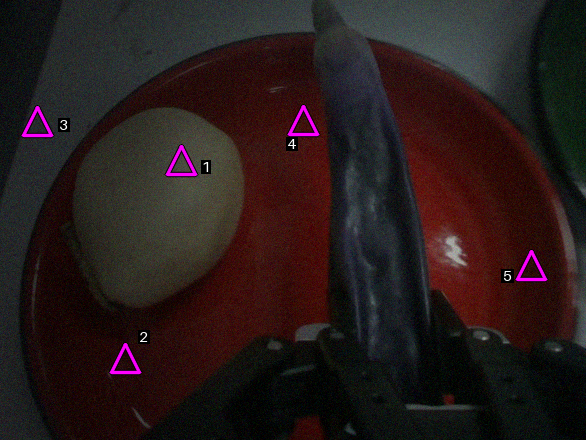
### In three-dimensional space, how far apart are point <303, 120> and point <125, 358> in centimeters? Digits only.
14.9

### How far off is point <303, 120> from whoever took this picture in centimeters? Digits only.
29.6

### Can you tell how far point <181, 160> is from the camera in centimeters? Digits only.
22.5

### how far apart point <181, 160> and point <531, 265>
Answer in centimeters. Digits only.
15.9

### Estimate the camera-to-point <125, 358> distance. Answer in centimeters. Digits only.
26.5

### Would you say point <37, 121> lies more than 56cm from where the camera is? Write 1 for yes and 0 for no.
0

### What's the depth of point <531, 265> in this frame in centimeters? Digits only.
24.8

